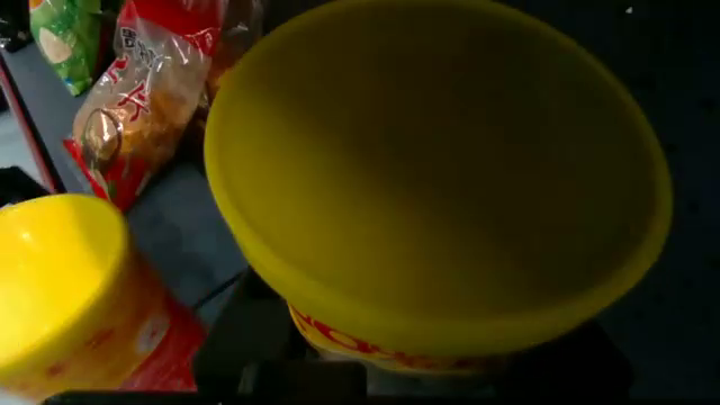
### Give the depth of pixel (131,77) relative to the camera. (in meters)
0.403

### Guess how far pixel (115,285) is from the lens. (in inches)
4.4

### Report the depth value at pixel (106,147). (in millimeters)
383

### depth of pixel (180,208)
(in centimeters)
40.8

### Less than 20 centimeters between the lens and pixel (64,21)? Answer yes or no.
no

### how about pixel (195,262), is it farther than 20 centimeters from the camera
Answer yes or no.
yes

